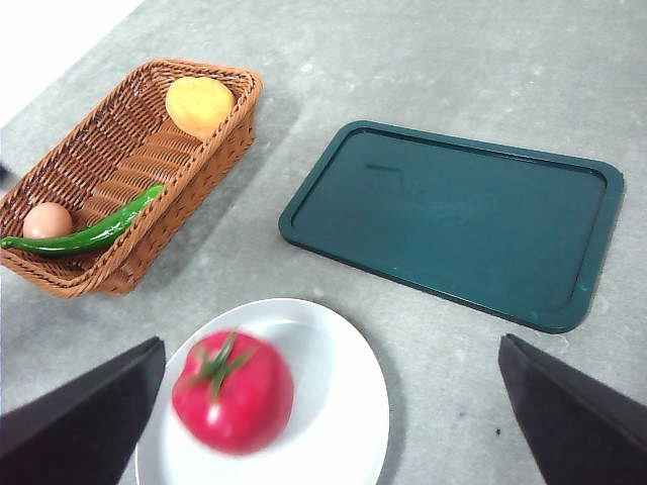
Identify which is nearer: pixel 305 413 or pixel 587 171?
pixel 305 413

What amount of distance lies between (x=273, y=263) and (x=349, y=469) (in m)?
0.19

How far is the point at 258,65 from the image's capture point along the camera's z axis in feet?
2.00

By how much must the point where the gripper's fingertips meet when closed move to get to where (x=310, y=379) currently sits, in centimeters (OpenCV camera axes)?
(-1.6, 7.4, 21.8)

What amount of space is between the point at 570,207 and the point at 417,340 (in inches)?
6.51

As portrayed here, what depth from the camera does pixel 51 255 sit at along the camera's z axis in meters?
0.44

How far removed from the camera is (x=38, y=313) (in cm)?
45.5

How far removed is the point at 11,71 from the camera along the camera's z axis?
2.307 feet

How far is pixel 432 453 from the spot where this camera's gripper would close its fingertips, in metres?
0.21

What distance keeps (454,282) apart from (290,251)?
0.15 meters

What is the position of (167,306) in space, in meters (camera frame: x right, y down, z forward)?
(-0.151, 0.060, 0.420)

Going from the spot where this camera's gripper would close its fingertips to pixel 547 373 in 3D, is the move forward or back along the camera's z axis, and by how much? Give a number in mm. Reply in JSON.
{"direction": "back", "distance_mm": 25}

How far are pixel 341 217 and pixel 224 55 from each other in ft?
1.21

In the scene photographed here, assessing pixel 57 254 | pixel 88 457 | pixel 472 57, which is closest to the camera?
pixel 88 457

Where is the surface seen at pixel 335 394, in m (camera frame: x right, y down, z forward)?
(0.003, 0.111, 0.329)

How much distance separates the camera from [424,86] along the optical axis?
50.2cm

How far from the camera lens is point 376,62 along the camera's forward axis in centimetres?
54.9

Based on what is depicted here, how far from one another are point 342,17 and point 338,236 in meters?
0.37

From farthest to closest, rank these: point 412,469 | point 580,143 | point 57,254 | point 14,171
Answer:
point 14,171, point 57,254, point 580,143, point 412,469

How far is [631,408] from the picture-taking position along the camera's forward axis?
8.2 centimetres

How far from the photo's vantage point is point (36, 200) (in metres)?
0.49

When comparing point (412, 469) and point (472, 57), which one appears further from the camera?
point (472, 57)

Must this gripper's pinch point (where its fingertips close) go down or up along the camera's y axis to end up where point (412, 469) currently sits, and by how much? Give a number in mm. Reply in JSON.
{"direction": "down", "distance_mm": 118}

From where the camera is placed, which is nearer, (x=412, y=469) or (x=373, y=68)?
(x=412, y=469)

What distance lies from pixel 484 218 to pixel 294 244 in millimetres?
168

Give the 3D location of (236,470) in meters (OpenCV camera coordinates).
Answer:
(-0.067, 0.161, 0.321)

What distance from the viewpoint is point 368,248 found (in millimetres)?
396
